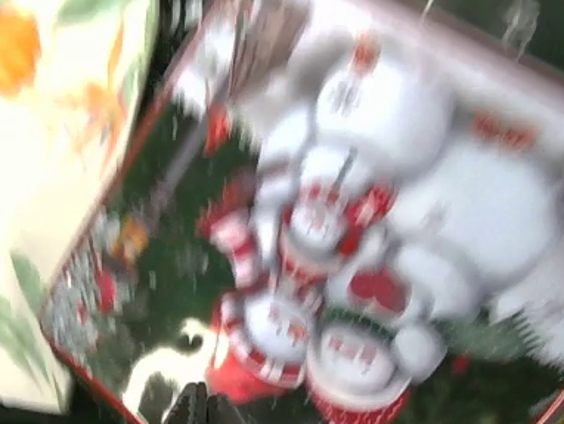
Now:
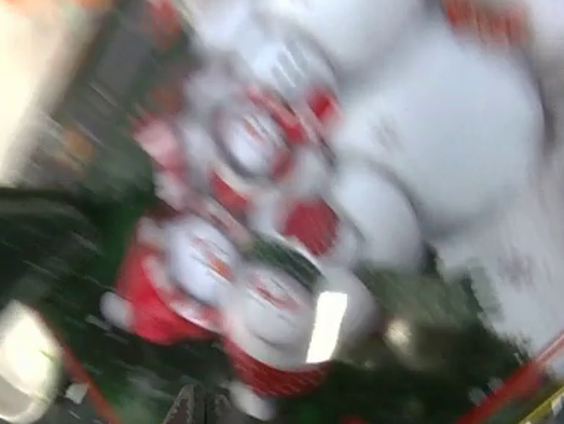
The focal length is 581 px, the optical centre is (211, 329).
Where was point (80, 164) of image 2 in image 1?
[137, 252]
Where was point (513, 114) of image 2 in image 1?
[537, 201]
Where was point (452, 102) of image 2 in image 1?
[488, 193]
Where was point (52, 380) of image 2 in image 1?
out of view
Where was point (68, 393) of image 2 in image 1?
out of view
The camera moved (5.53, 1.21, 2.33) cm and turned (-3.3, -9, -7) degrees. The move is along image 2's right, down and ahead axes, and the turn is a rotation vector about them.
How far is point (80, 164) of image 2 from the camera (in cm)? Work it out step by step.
In image 1: (137, 252)
Lens distortion: small
Without the rotation = (137, 252) rotated by (3.3, 9, 7) degrees = (240, 215)
Parallax in x = 240 - 80 = 160 px
Pixels from centre = 240 - 211 = 29 px
Depth = (focal length * move right - pixels from centre * move ahead) / parallax = (581 * 5.53 - 29 * 2.33) / 160 = (3212.93 - 67.57) / 160 = 3145.36 / 160 = 19.7 cm
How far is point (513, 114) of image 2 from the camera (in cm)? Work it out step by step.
In image 1: (537, 201)
Lens distortion: small
Without the rotation = (537, 201) rotated by (3.3, 9, 7) degrees = (693, 201)
Parallax in x = 693 - 513 = 180 px
Pixels from centre = 693 - 211 = 482 px
Depth = (focal length * move right - pixels from centre * move ahead) / parallax = (581 * 5.53 - 482 * 2.33) / 180 = (3212.93 - 1123.06) / 180 = 2089.87 / 180 = 11.6 cm
